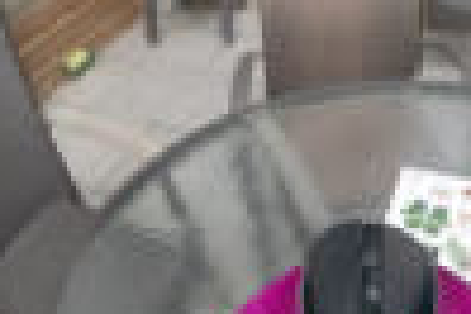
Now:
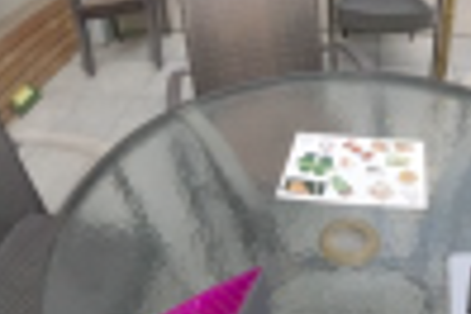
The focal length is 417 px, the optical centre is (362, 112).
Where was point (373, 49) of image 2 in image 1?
[461, 47]
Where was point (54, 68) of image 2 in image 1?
[114, 34]
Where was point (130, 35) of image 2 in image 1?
[200, 6]
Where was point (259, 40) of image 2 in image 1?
[345, 28]
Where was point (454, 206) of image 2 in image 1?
out of view
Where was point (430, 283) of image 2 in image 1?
out of view
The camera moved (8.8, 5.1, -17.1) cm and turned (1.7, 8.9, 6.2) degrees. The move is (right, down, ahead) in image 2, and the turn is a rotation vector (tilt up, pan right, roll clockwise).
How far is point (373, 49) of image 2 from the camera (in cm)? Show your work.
Match in image 1: (461, 47)
Lens distortion: small
Corrected for the turn = (461, 47) rotated by (-1.7, -8.9, -6.2) degrees = (388, 54)
Disparity in x = 388 - 373 = 15 px
Pixels from centre = 388 - 362 = 26 px
Depth = (focal length * move right - pixels from centre * move ahead) / disparity = (417 * 8.8 - 26 * (-17.1)) / 15 = (3669.6 - (-444.6)) / 15 = 4114.2 / 15 = 274.3 cm
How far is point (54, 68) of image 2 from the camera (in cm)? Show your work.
Match in image 1: (114, 34)
Lens distortion: too large to triangulate
Depth: about 248.4 cm
